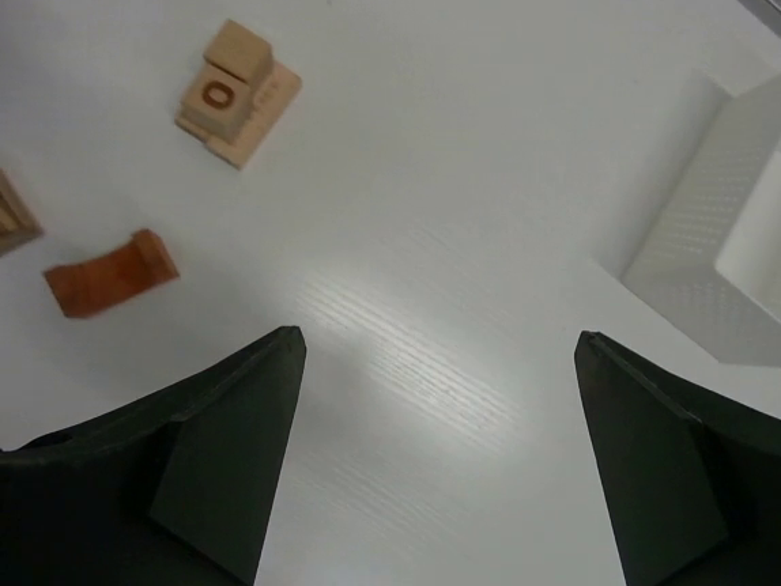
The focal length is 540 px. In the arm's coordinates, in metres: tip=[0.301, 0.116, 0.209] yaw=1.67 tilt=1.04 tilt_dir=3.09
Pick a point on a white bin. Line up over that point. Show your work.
White bin: at (754, 259)
Going straight down, the gripper lands at: (356, 350)
Offset right in the picture ≈ 0.339 m
Offset up in the picture ≈ 0.077 m
Picture right, in the arm's axes = (cos(yaw), sin(yaw)) = (cos(1.67), sin(1.67)) = (-0.099, 0.995)
Picture up, in the arm's axes = (-sin(yaw), cos(yaw)) = (-0.995, -0.099)
Move = offset right × picture right + offset up × picture up = 0.339 × (-0.099, 0.995) + 0.077 × (-0.995, -0.099) = (-0.110, 0.330) m
Goal = tip + move = (0.301, 0.116) + (-0.110, 0.330) = (0.191, 0.446) m
Distance to move = √((-0.110)² + 0.330²) = 0.348 m
Lined up to begin with (within 0.02 m)? 0.348 ≥ 0.02, so no
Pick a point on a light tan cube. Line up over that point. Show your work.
Light tan cube: at (237, 49)
Going straight down, the gripper lands at: (356, 350)
Offset right in the picture ≈ -0.081 m
Offset up in the picture ≈ 0.181 m
Picture right, in the arm's axes = (cos(yaw), sin(yaw)) = (cos(1.67), sin(1.67)) = (-0.099, 0.995)
Picture up, in the arm's axes = (-sin(yaw), cos(yaw)) = (-0.995, -0.099)
Move = offset right × picture right + offset up × picture up = -0.081 × (-0.099, 0.995) + 0.181 × (-0.995, -0.099) = (-0.172, -0.099) m
Goal = tip + move = (0.301, 0.116) + (-0.172, -0.099) = (0.129, 0.017) m
Distance to move = √((-0.172)² + (-0.099)²) = 0.198 m
Lined up to begin with (within 0.02 m)? 0.198 ≥ 0.02, so no
